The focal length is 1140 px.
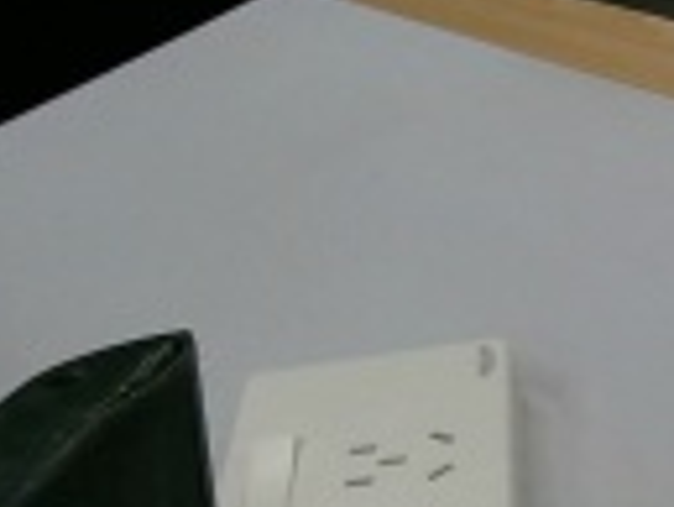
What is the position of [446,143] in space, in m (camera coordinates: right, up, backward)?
(0.050, 0.049, -0.517)

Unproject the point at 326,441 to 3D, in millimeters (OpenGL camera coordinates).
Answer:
(-2, -55, -343)

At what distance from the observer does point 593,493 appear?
327mm

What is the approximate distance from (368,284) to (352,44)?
220 mm

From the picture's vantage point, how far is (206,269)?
18.94 inches

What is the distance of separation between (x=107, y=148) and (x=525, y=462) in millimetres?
323

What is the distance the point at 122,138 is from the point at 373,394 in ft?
0.93

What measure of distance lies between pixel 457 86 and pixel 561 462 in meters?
0.26

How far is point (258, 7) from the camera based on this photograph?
69.6cm

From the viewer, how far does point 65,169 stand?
23.04 inches

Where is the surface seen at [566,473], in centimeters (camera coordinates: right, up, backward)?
(6.9, -6.6, -33.7)

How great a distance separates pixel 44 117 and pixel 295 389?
1.058 ft

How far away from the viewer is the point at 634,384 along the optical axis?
360mm

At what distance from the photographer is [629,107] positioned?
0.50 m

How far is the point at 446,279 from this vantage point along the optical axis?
0.43m

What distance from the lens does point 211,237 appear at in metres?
0.50

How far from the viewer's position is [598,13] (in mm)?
638
